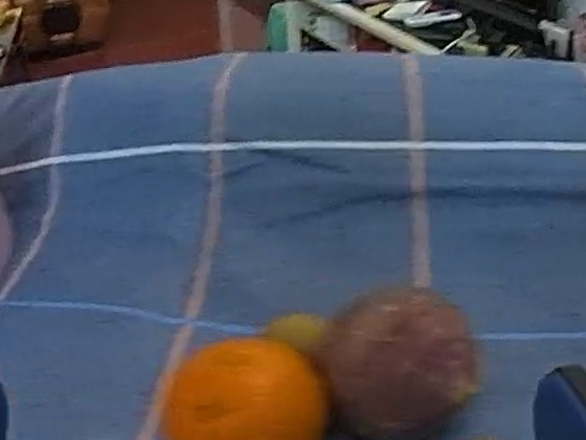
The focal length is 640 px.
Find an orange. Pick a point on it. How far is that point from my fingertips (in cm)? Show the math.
Where the fingertips would meet: pixel (266, 356), depth ≈ 13.1 cm
Orange: pixel (247, 412), depth ≈ 16.3 cm
Forward = object depth - fingertip depth = 16.3 - 13.1 = 3.2 cm
Right of the fingertips ≈ -0.5 cm
Down from the fingertips ≈ 2.4 cm
Total distance = sqrt(forward^2 + right^2 + down^2) = sqrt(3.2^2 + (-0.5)^2 + 2.4^2) = 4.0 cm
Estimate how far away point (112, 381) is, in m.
0.216
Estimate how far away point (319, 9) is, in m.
2.152
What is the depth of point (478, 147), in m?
0.273
